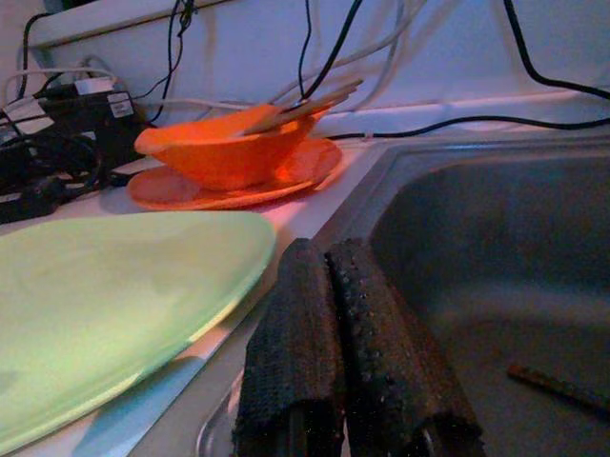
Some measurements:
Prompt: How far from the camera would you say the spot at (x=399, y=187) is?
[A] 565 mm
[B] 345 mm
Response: B

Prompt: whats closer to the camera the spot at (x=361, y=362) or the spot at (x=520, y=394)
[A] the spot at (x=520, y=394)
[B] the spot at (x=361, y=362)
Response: B

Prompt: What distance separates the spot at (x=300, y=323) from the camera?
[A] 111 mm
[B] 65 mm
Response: B

